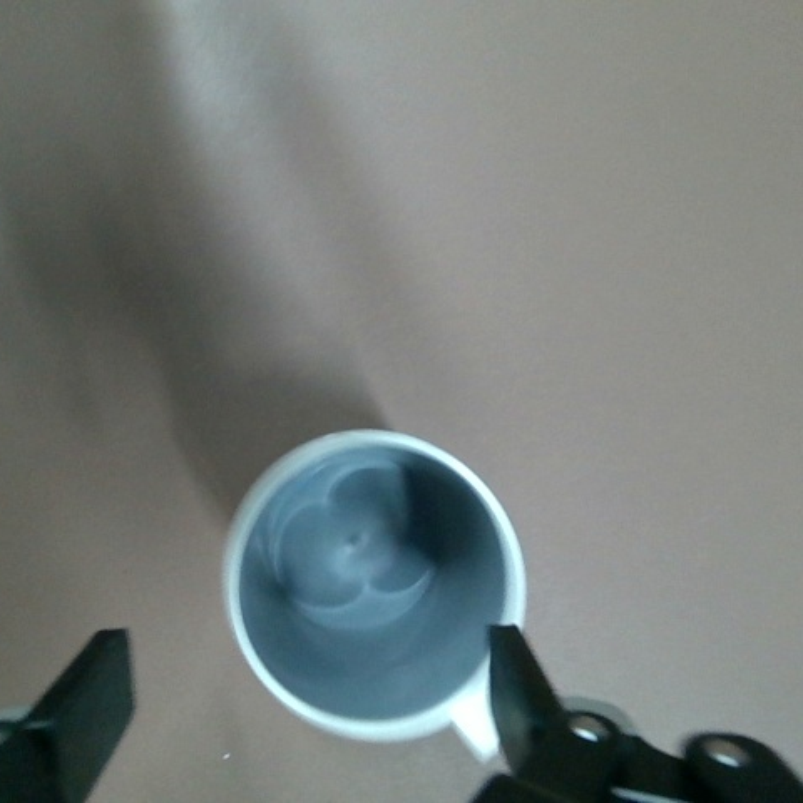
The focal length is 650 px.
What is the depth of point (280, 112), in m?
0.277
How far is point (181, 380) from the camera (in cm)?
26.7
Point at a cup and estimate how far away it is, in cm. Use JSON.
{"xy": [373, 564], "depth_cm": 25.9}
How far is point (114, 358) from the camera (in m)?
0.266
